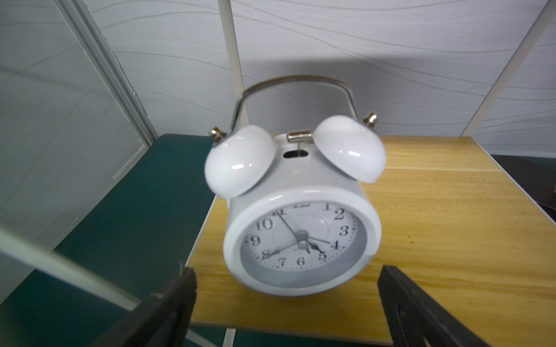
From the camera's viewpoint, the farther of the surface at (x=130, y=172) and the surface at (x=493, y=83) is the surface at (x=130, y=172).
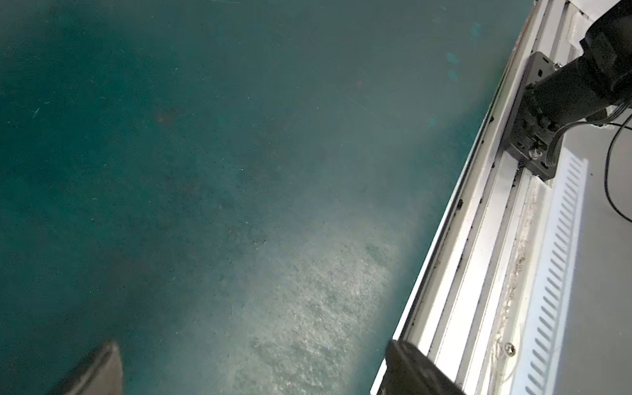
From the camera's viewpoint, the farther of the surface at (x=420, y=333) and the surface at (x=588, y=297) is the surface at (x=588, y=297).
